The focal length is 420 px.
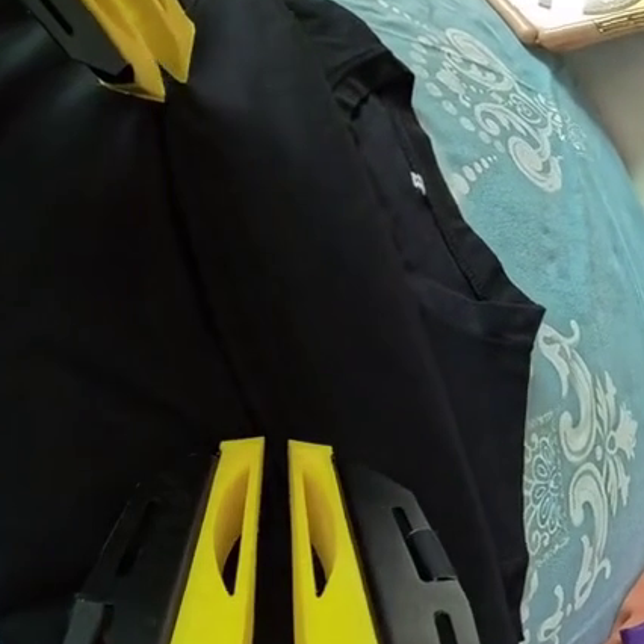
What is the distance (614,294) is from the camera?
20.34 inches

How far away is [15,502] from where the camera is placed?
150 mm

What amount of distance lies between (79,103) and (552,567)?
536 mm

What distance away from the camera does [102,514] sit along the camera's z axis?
0.17 meters

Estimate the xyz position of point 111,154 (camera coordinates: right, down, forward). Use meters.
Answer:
(-0.123, -0.110, 0.238)

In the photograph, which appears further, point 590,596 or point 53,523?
point 590,596

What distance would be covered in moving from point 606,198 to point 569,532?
1.745 ft

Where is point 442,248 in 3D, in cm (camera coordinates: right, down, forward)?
(9.6, -6.2, 34.5)

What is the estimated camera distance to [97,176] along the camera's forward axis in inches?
9.03

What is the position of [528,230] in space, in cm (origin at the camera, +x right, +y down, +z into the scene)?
(22.4, -11.1, 44.8)

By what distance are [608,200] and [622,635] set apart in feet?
2.03

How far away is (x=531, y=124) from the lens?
1.829ft

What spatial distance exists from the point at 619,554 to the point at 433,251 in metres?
0.41

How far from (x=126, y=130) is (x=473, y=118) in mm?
395

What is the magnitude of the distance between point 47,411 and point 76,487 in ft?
0.13

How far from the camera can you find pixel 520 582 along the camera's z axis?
0.28 metres

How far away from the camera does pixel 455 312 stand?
0.32 meters

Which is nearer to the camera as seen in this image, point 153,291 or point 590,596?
point 153,291

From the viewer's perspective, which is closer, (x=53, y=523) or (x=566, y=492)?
(x=53, y=523)

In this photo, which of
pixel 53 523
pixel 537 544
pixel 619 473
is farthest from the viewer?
pixel 619 473

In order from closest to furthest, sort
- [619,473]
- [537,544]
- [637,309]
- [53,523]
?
[53,523], [537,544], [619,473], [637,309]

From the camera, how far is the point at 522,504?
30.1cm

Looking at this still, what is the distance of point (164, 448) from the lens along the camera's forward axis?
7.65 inches
